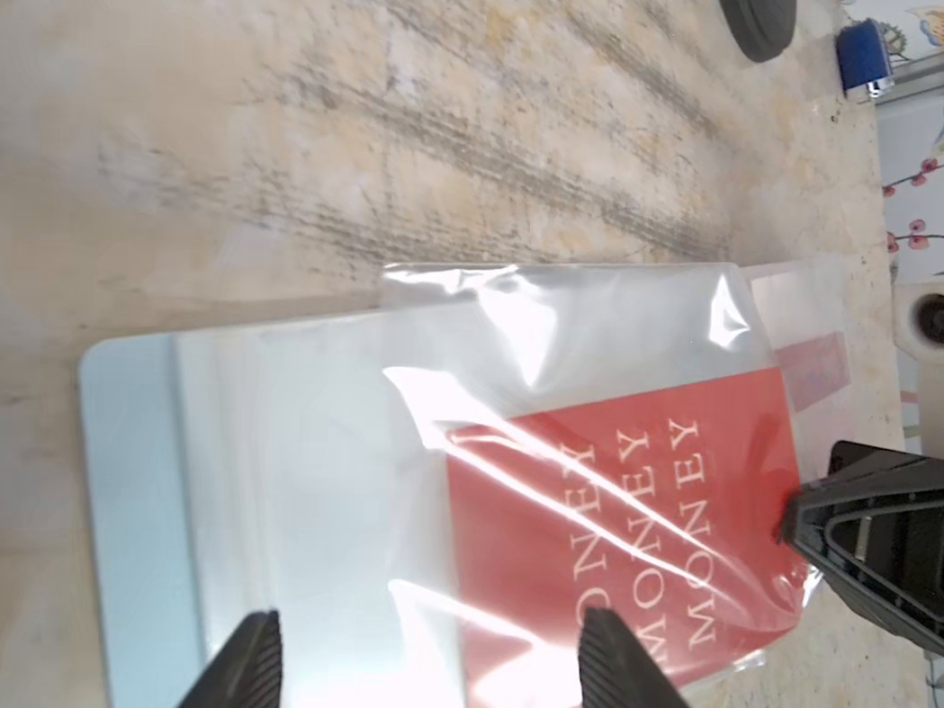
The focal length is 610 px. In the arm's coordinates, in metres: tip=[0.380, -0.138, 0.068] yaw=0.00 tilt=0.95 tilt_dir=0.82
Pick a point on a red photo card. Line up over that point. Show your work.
Red photo card: at (615, 505)
Going straight down, the gripper lands at: (266, 581)
Gap right in the picture ≈ 0.098 m
Gap up in the picture ≈ 0.009 m
Picture right, in the arm's axes = (cos(yaw), sin(yaw)) = (cos(0.00), sin(0.00)) = (1.000, 0.000)
Picture up, in the arm's axes = (-sin(yaw), cos(yaw)) = (0.000, 1.000)
Move = gap right * picture right + gap up * picture up = 0.098 * (1.000, 0.000) + 0.009 * (0.000, 1.000) = (0.098, 0.009) m
Goal = tip + move = (0.380, -0.138) + (0.098, 0.009) = (0.478, -0.129) m
Distance to move = sqrt(0.098^2 + 0.009^2) = 0.098 m
Already lined up (within 0.02 m)? 0.098 >= 0.02, so no
